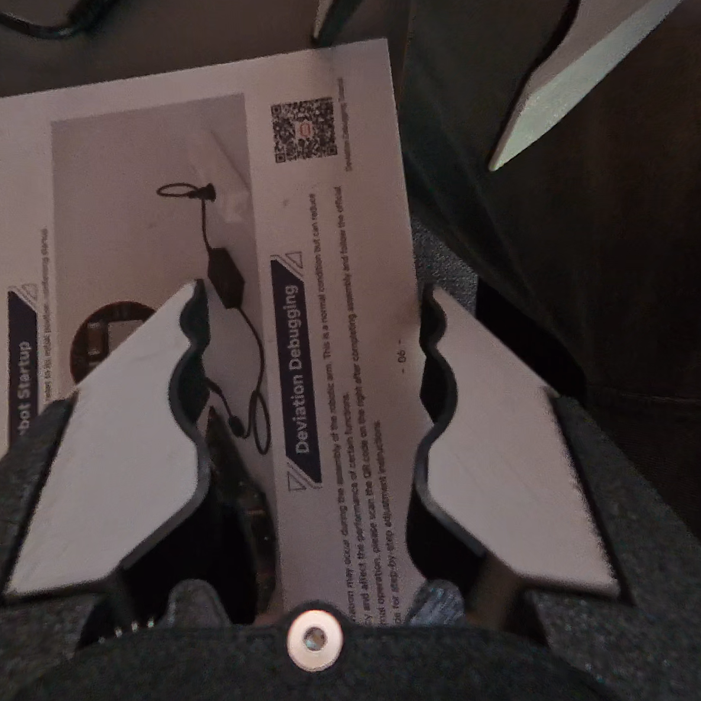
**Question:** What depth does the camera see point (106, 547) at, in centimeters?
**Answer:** Close to 6.4 centimeters.

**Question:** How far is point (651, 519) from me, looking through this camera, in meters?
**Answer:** I'd say 0.073 meters.

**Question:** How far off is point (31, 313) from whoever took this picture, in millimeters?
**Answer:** Approximately 151 millimeters.

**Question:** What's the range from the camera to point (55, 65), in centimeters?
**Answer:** Point (55, 65) sits about 15.8 centimeters away.

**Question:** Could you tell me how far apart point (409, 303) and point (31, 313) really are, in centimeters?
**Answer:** Somewhere around 12.4 centimeters.

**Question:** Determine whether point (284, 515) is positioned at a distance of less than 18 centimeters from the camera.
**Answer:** yes

